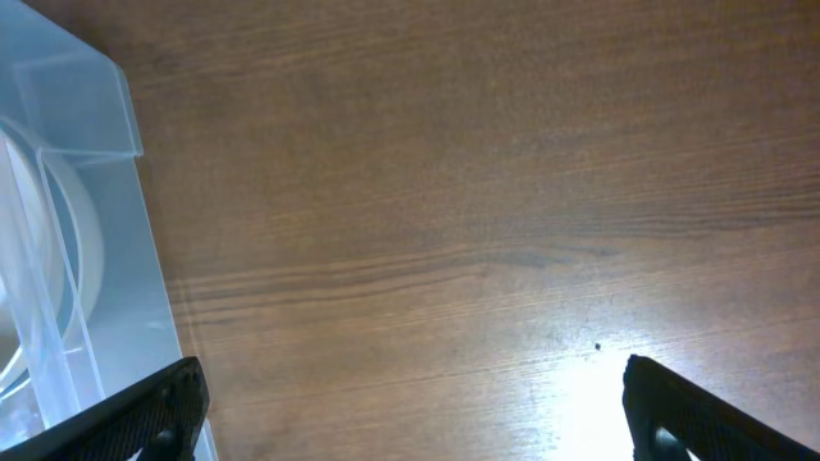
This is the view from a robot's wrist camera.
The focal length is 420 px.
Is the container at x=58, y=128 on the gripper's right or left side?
left
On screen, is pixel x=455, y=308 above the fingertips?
yes
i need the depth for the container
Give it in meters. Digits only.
0.292
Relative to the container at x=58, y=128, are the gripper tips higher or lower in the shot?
lower
